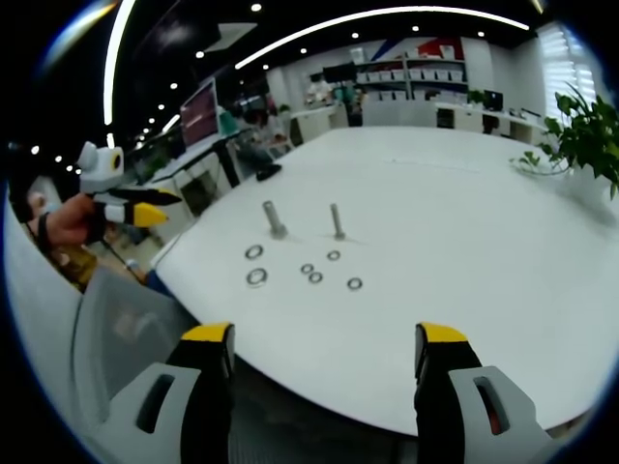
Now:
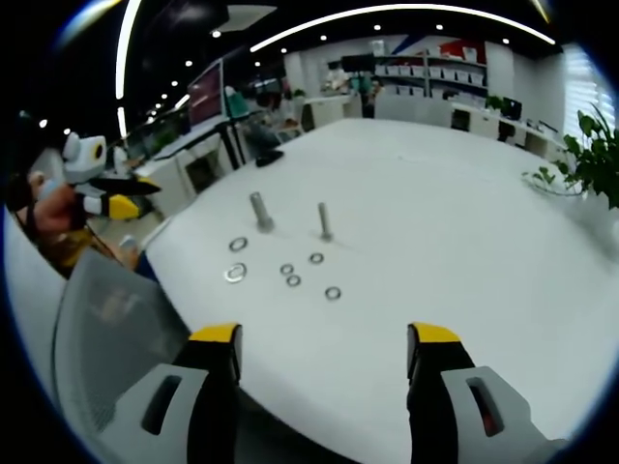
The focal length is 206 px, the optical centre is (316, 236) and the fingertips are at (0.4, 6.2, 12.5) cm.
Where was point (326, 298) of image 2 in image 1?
[349, 289]
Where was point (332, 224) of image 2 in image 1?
[342, 225]
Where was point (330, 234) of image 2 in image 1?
[342, 233]
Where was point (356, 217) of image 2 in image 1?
[364, 217]
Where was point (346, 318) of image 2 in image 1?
[370, 308]
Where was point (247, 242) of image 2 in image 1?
[262, 249]
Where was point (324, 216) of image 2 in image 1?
[336, 216]
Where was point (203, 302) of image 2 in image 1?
[227, 309]
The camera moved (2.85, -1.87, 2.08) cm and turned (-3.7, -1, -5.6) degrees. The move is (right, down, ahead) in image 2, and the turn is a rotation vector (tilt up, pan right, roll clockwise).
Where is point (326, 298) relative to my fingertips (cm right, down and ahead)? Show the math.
In image 1: (349, 289)
Lens distortion: small
With the camera's turn undone = (349, 289) rotated by (3.7, 1, 5.6) degrees = (348, 278)
Disparity in x = 348 - 326 = 22 px
Pixels from centre = 348 - 316 = 32 px
Depth = (focal length × move right - pixels from centre × move ahead) / disparity = (206 × 2.85 - 32 × 2.08) / 22 = (587.1 - 66.56) / 22 = 520.54 / 22 = 23.7 cm
Right of the camera ≈ 1.2 cm
Down from the camera ≈ 7.4 cm
Offset = (right, down, depth) - fingertips = (1.2, 7.4, 23.7) - (0.4, 6.2, 12.5) = (0.8, 1.2, 11.2) cm
Would the fingertips close on that exact spot? no
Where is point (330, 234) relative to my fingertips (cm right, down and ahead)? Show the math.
In image 1: (342, 233)
Lens distortion: small
With the camera's turn undone = (342, 233) rotated by (3.7, 1, 5.6) degrees = (347, 222)
Disparity in x = 347 - 330 = 17 px
Pixels from centre = 347 - 316 = 31 px
Depth = (focal length × move right - pixels from centre × move ahead) / disparity = (206 × 2.85 - 31 × 2.08) / 17 = (587.1 - 64.48) / 17 = 522.62 / 17 = 30.7 cm
Right of the camera = (x - centre x) × depth / focal length = (330 - 316) × 30.7 / 206 = 2.1 cm
Down from the camera = (y - centre y) × depth / focal length = (234 - 236) × 30.7 / 206 = -0.3 cm
Offset = (right, down, depth) - fingertips = (2.1, -0.3, 30.7) - (0.4, 6.2, 12.5) = (1.7, -6.5, 18.2) cm
Would the fingertips close on that exact spot? no
